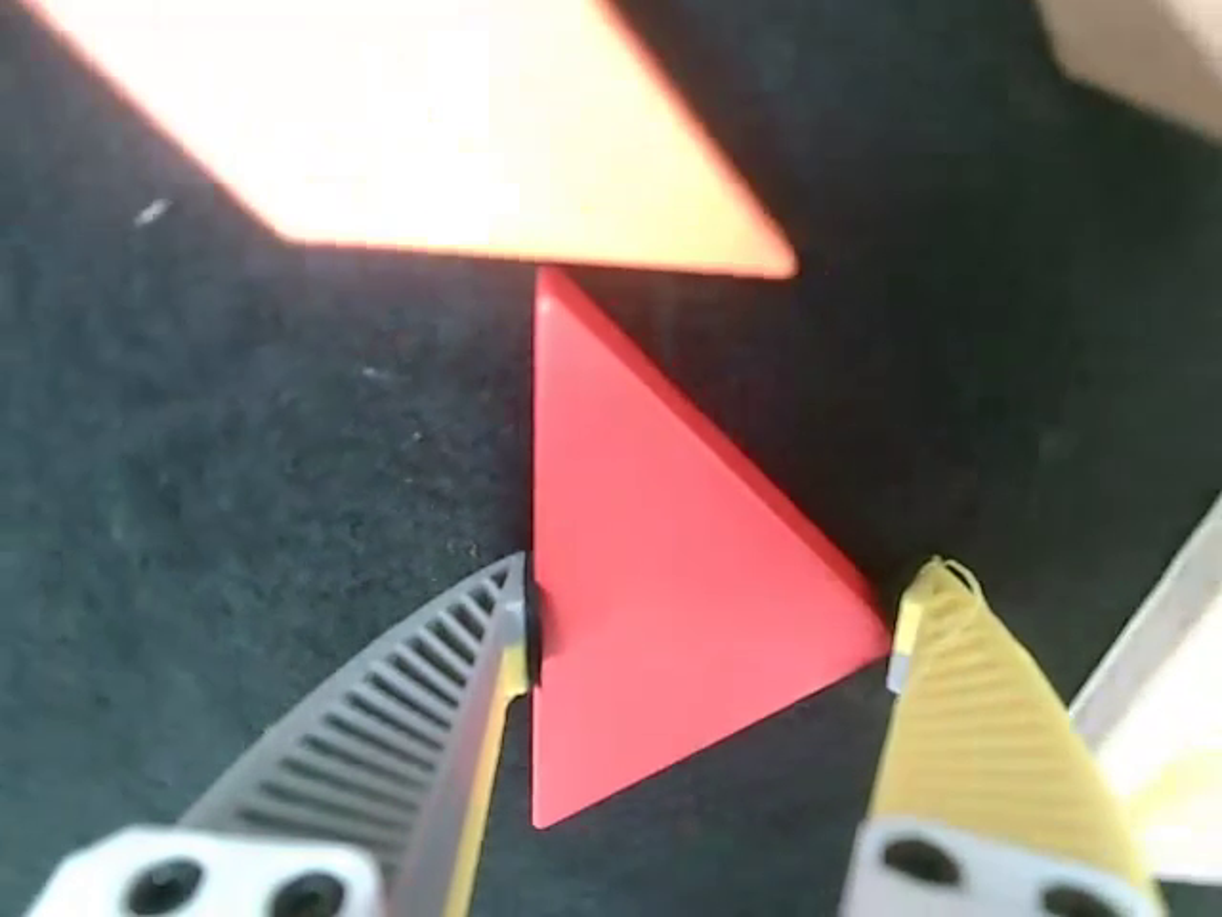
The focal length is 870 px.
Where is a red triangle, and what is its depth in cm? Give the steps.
Pixel: (657, 579)
Opposite edges: (533, 550), (833, 547)
Size in the image = √((833 - 533)² + (550 - 547)²) = 300 px
Real size ≈ 3.6 cm
Depth = focal length · real size / size in the image = 870 · 3.6 / 300 = 10.4 cm
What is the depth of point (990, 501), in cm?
10.1
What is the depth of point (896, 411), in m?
0.095
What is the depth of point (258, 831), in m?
0.078
